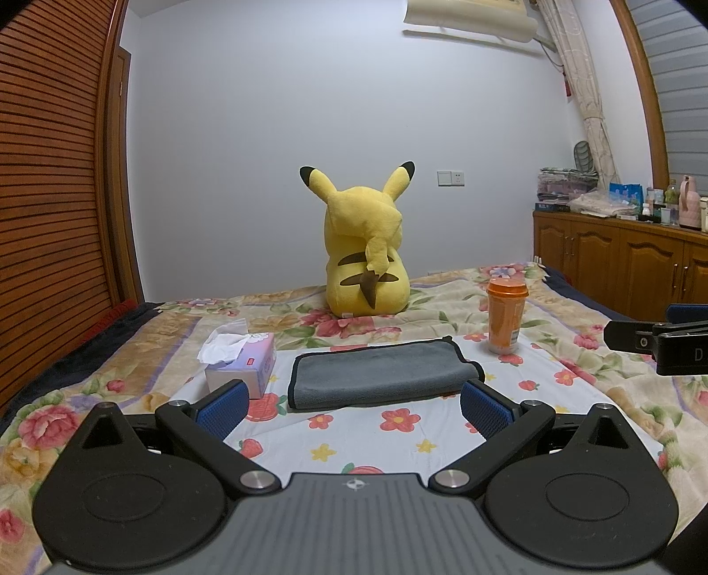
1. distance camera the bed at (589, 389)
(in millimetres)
415 mm.
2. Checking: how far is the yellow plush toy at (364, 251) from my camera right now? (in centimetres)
85.2 cm.
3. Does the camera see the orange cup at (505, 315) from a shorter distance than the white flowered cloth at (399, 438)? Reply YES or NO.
NO
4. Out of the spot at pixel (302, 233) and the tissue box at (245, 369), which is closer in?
The tissue box at (245, 369) is nearer the lens.
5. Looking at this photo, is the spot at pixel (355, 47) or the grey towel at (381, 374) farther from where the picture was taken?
My answer is the spot at pixel (355, 47).
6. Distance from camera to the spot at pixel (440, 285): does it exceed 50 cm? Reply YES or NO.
YES
